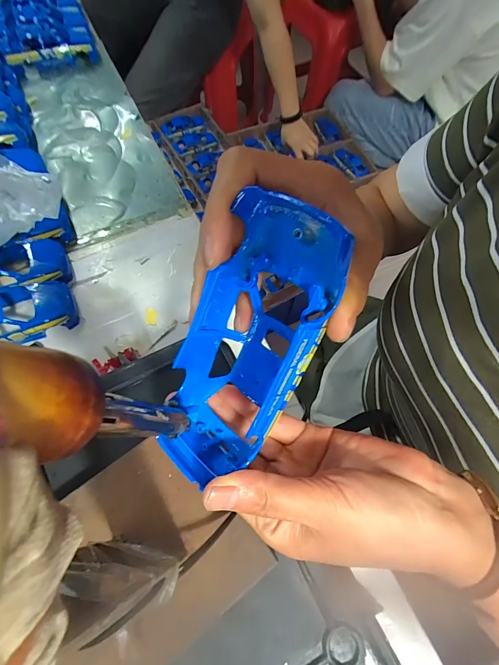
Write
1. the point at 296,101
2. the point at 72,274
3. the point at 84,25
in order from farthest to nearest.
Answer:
the point at 296,101 > the point at 84,25 > the point at 72,274

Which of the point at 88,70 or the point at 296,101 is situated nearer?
the point at 88,70

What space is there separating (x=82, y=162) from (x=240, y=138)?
756 millimetres

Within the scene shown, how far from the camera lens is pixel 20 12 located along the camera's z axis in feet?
1.890

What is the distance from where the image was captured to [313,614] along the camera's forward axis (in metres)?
0.194

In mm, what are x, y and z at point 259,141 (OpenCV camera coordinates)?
(31, -626, 1135)

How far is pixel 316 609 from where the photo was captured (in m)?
0.195

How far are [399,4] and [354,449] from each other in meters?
1.558

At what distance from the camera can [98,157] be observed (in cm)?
44.8

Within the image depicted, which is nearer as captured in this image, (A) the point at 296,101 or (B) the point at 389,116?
(B) the point at 389,116

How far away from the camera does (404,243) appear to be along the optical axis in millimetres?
378

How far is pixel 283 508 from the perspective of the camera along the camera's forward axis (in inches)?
5.84

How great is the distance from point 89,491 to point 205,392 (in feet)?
0.303

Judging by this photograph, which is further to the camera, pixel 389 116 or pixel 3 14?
pixel 389 116

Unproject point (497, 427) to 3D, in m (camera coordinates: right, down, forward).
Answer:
(0.154, 0.059, 0.215)

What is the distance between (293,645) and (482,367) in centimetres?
19.6

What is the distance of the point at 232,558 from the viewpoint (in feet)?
0.618

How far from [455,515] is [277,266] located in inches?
5.47

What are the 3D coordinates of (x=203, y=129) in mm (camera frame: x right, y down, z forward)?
(-143, -623, 1063)

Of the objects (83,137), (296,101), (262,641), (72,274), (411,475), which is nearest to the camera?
(411,475)

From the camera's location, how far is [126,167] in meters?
0.450

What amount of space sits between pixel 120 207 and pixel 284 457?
36.4 cm

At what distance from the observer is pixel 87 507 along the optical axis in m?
0.198
